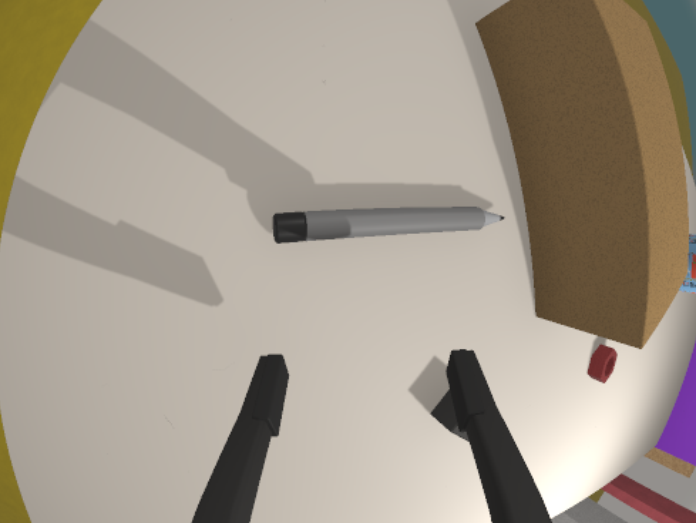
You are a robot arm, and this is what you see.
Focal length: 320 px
**Question:** Please tell me the depth of the nut seen at [601, 361] as seen from the camera.
[1] 0.110 metres
[2] 0.398 metres
[3] 0.169 metres
[4] 0.259 metres
**Answer:** [4] 0.259 metres

**Question:** Please tell me the depth of the box seen at [592, 154] as seen from the camera.
[1] 0.208 metres
[2] 0.311 metres
[3] 0.139 metres
[4] 0.093 metres
**Answer:** [3] 0.139 metres

**Question:** Please tell me the depth of the point at [188, 257] as seen from the camera.
[1] 0.284 metres
[2] 0.140 metres
**Answer:** [2] 0.140 metres

**Question:** Please tell me the depth of the marker seen at [377, 223] as seen from the camera.
[1] 0.234 metres
[2] 0.356 metres
[3] 0.154 metres
[4] 0.101 metres
**Answer:** [3] 0.154 metres

**Question:** Please tell me the depth of the point at [390, 37] as seen from the camera.
[1] 0.159 metres
[2] 0.224 metres
[3] 0.113 metres
[4] 0.080 metres
**Answer:** [1] 0.159 metres

**Question:** Please tell me the depth of the point at [461, 148] as seen from the camera.
[1] 0.779 metres
[2] 0.183 metres
[3] 0.377 metres
[4] 1.609 metres
**Answer:** [2] 0.183 metres

**Question:** I want to know how far the point at [537, 412] is from the camera.
[1] 0.529 metres
[2] 0.115 metres
[3] 0.054 metres
[4] 0.247 metres
**Answer:** [4] 0.247 metres

